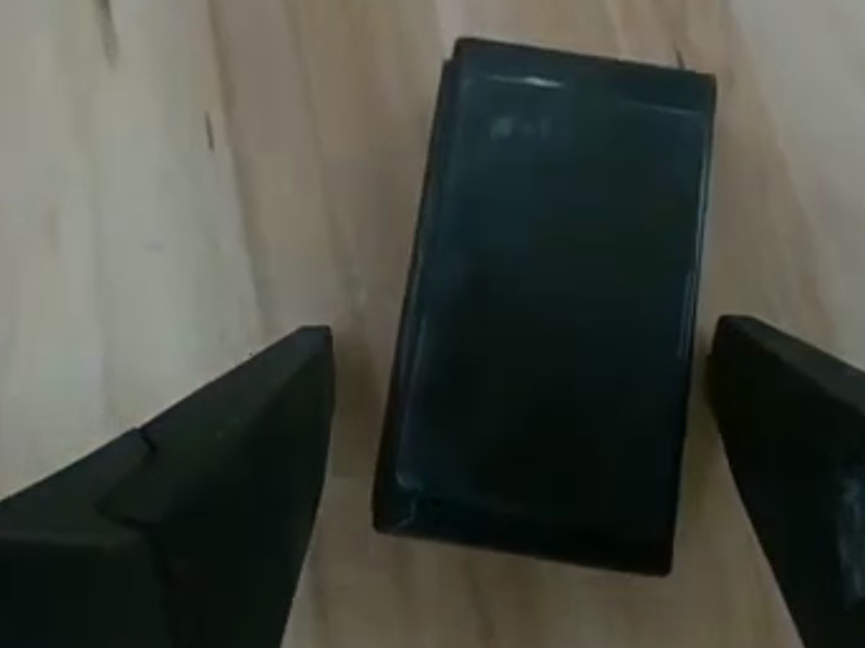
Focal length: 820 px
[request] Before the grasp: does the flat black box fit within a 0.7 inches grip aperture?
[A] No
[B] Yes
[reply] A
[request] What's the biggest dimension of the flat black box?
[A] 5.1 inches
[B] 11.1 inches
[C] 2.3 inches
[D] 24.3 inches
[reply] C
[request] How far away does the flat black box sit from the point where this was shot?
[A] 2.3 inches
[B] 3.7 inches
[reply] B
